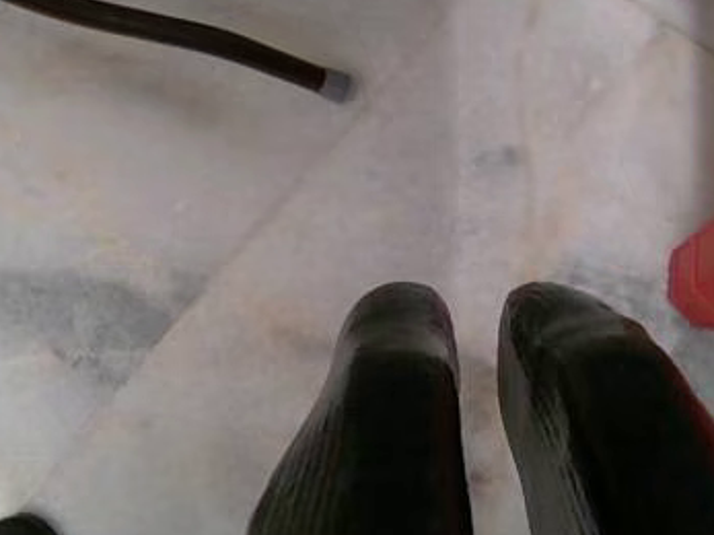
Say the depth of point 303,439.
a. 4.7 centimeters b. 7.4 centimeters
b

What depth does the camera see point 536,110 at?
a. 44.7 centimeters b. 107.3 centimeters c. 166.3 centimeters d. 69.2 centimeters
d

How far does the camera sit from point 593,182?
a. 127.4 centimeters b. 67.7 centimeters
b

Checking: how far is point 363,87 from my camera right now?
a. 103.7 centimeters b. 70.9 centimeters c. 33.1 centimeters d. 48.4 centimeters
b

